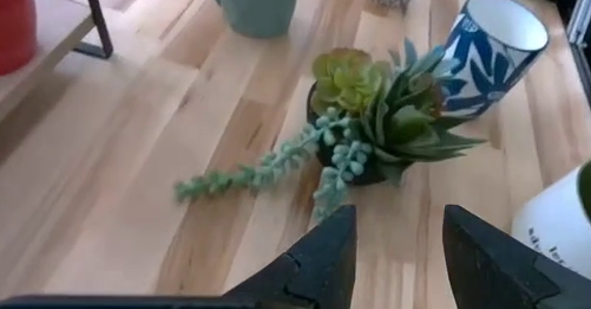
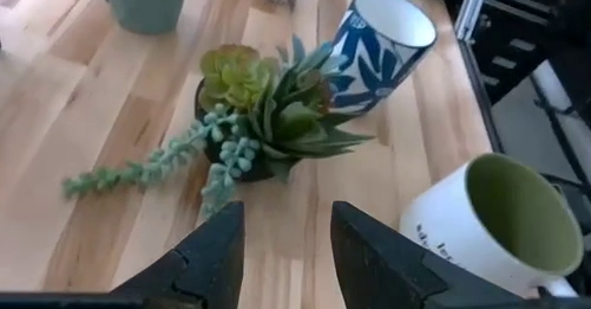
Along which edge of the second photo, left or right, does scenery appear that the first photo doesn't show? Right
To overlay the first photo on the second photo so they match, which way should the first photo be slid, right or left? Left
